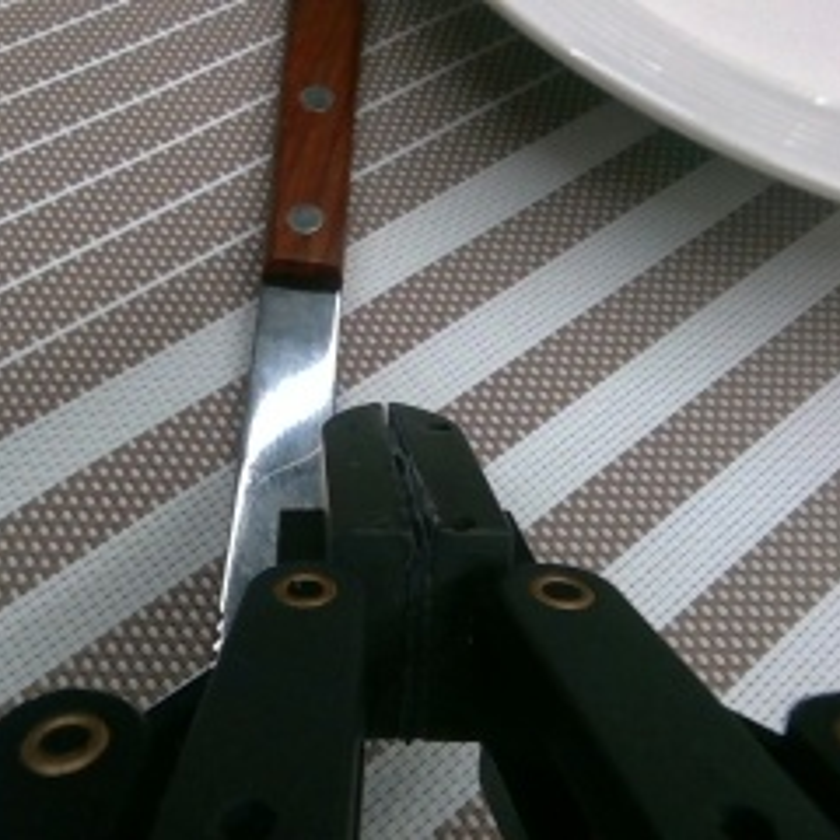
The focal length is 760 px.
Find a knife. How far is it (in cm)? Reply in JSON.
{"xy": [295, 344], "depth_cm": 12.1}
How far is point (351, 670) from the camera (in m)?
0.059
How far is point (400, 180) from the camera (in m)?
0.139
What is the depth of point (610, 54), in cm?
10.8
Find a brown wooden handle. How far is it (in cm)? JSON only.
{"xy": [320, 71], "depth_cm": 14.1}
